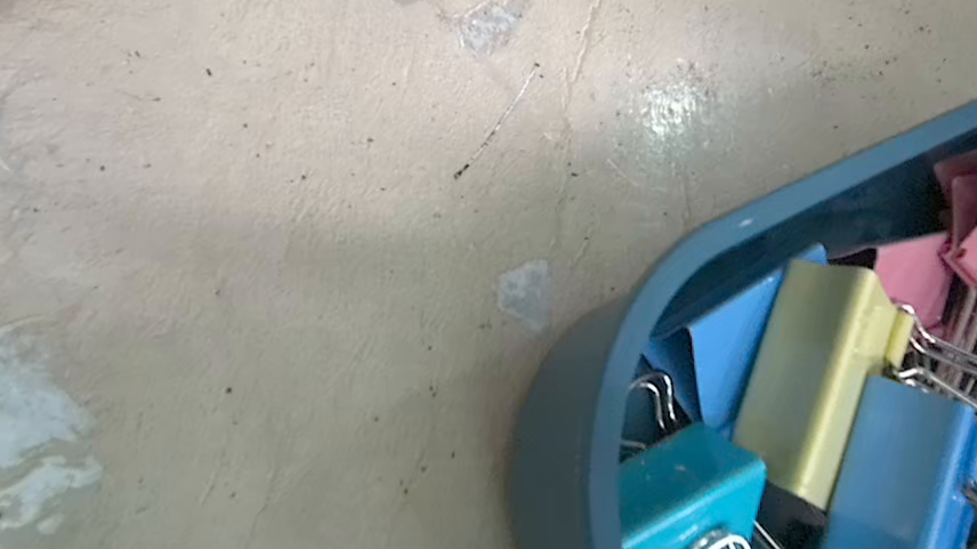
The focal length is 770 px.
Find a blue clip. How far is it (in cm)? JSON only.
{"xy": [921, 445], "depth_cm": 16.3}
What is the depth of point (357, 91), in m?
0.182
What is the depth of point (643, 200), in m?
0.207
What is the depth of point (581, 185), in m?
0.200
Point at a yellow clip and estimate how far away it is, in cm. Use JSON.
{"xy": [838, 331], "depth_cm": 17.2}
